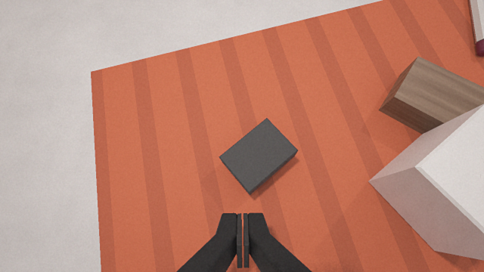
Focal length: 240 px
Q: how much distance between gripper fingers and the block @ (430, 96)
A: About 149 mm from the block @ (430, 96).
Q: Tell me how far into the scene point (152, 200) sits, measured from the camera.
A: It's about 175 mm away.
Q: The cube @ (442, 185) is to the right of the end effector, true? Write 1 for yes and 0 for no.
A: 1
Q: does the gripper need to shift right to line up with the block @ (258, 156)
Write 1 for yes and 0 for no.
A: 1
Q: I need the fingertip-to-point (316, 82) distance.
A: I'd put it at 125 mm.
